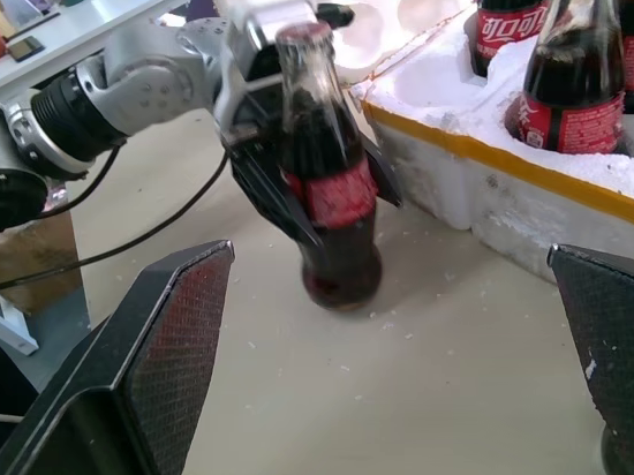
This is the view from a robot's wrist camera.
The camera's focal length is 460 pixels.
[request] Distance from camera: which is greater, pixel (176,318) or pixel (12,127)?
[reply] That would be pixel (12,127).
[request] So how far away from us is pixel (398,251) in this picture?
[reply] That's 13.5 inches.
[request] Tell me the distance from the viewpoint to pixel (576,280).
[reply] I'd estimate 3.5 inches.
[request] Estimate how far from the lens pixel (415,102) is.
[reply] It's roughly 13.2 inches from the lens.
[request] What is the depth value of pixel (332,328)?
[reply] 12.5 inches.
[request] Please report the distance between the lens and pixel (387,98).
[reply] Its depth is about 11.7 inches.
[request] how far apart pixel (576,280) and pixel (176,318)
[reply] approx 3.0 inches
